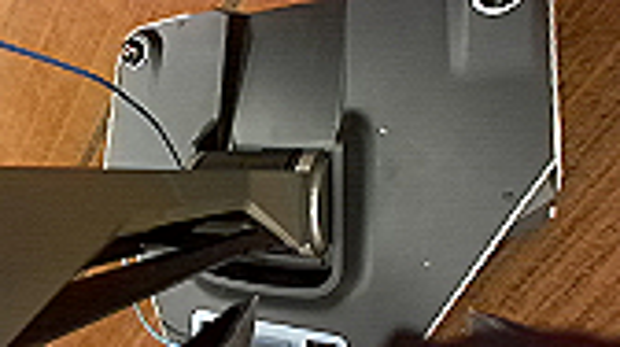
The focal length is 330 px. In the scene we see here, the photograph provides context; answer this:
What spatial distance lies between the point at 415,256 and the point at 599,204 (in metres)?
0.39

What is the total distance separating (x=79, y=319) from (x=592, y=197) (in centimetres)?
69.2

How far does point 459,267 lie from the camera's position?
36.4cm

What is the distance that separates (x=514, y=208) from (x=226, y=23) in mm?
467

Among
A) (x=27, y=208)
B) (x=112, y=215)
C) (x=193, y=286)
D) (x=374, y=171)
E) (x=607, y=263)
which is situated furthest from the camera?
(x=607, y=263)

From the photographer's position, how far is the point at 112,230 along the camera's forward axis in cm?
14.9

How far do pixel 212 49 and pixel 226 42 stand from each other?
26 millimetres

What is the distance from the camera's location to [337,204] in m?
0.38

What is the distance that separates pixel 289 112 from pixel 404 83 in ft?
0.56

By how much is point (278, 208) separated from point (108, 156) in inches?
16.20

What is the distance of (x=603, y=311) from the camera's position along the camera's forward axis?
54.4 centimetres

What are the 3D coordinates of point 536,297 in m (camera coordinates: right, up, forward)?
(0.392, -0.214, 0.573)

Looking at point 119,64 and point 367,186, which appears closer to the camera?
point 367,186

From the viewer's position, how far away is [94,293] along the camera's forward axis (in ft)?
0.53

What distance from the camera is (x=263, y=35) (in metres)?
0.52

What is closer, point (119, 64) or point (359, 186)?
point (359, 186)

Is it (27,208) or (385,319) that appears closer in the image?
(27,208)

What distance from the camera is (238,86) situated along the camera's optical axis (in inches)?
20.70

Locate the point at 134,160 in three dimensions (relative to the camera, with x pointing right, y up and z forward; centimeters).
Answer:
(-28.5, 2.1, 54.4)

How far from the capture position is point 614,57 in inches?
20.77

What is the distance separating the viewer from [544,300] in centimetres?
57.0

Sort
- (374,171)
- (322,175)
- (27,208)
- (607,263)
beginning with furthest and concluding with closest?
(607,263) > (374,171) > (322,175) > (27,208)

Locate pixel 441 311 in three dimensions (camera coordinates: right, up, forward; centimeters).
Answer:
(14.2, -15.0, 35.9)
